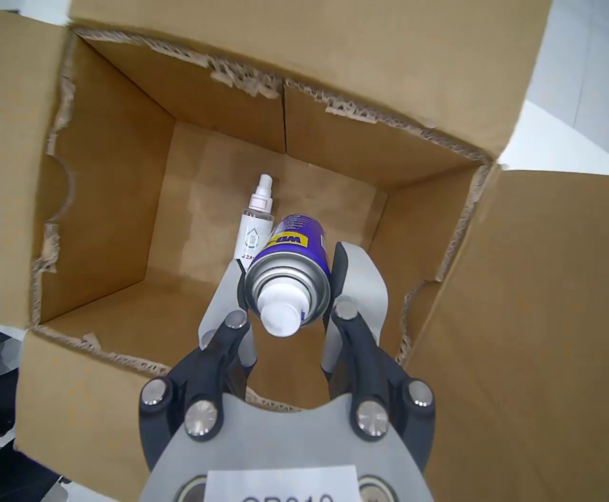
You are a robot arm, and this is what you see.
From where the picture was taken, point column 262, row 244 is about 28 cm away.
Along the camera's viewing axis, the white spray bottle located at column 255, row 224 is 27 cm out.
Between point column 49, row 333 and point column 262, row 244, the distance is 20 cm.
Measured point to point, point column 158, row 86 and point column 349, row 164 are 19 cm apart.
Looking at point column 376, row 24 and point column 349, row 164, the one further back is point column 349, row 164.
